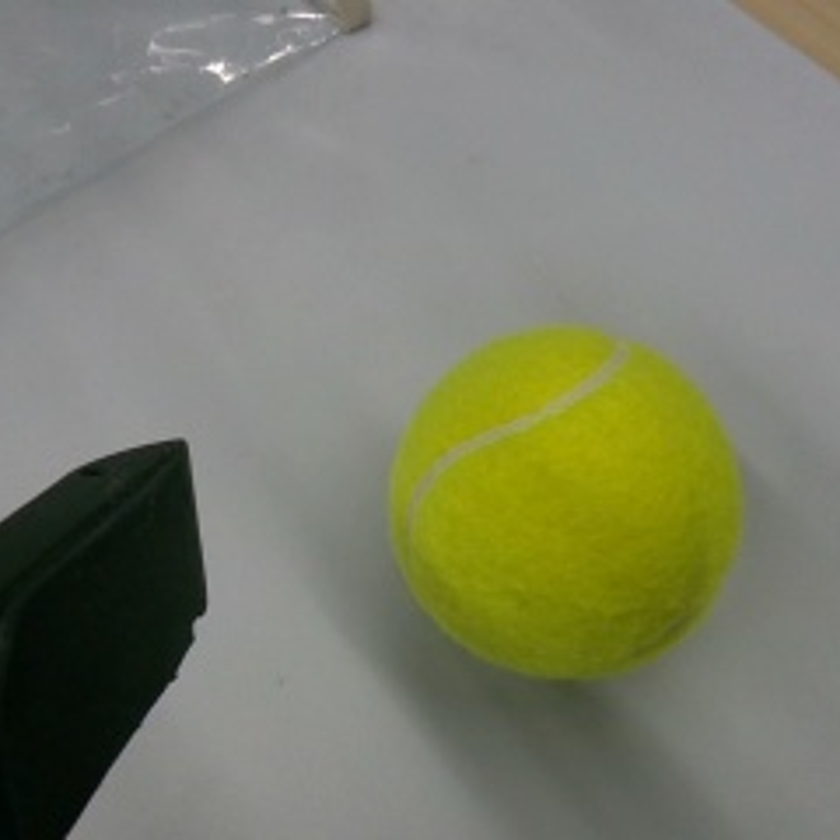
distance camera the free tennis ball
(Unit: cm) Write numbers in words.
twelve centimetres
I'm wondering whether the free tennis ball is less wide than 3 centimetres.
no
